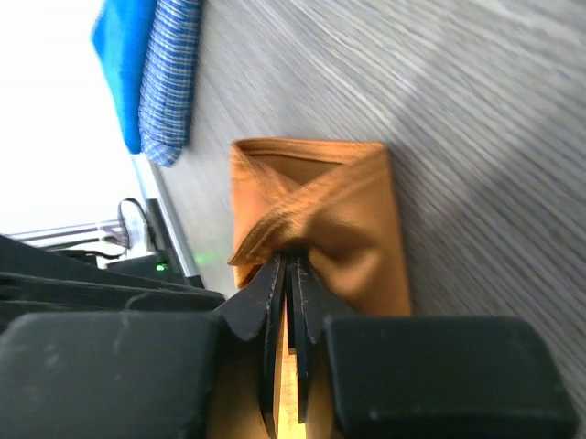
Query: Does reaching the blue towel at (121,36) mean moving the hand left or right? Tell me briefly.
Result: Going by the photo, left.
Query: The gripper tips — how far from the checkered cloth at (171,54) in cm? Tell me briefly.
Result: Around 16.3 centimeters to the checkered cloth at (171,54).
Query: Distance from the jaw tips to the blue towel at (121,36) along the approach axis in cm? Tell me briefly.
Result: Close to 17.4 centimeters.
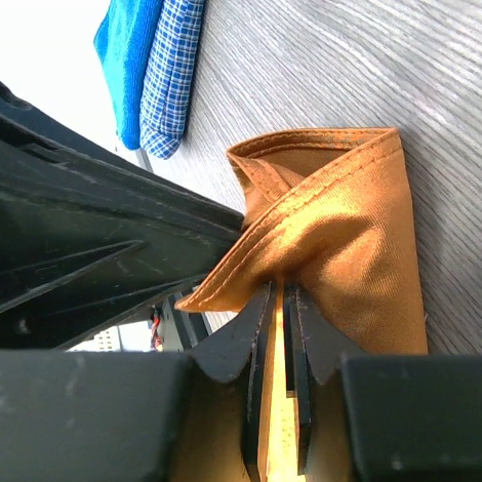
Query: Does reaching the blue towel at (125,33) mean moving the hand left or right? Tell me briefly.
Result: Going by the photo, left.
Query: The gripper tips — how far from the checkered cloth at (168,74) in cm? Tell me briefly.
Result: Around 20.3 centimeters to the checkered cloth at (168,74).
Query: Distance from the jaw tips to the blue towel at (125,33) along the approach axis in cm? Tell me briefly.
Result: Close to 22.9 centimeters.
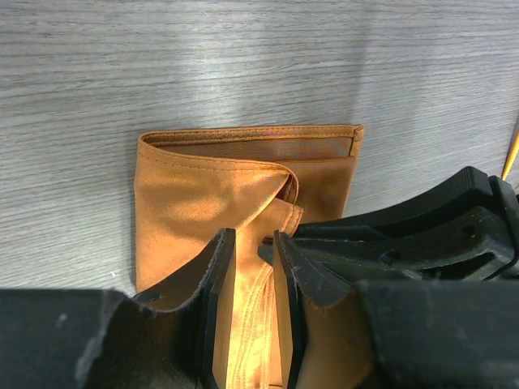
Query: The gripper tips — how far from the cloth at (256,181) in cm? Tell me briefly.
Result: Around 2.9 centimeters to the cloth.
